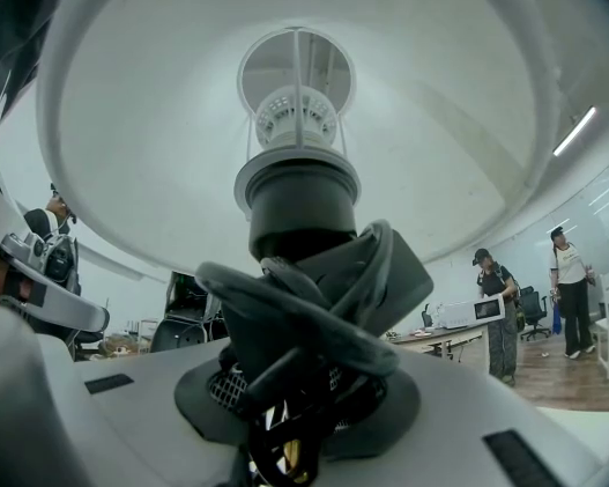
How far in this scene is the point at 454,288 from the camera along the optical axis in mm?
3433

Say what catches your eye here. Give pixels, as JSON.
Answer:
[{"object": "bulb socket", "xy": [295, 115]}, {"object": "shade", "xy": [164, 115]}, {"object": "black cord", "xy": [303, 322]}]

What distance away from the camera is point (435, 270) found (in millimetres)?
3654

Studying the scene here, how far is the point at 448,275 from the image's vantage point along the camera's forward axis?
3.578 m

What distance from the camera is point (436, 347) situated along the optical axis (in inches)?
99.77

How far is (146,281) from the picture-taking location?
2.463 metres

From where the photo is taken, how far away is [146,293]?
7.967 ft
